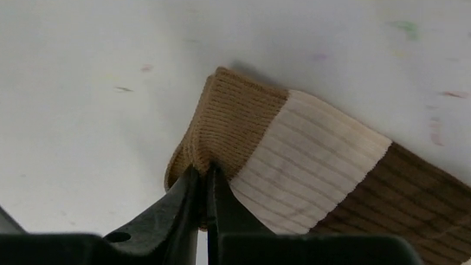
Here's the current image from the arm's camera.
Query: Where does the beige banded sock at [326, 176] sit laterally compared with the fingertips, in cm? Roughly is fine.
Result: 5cm to the right
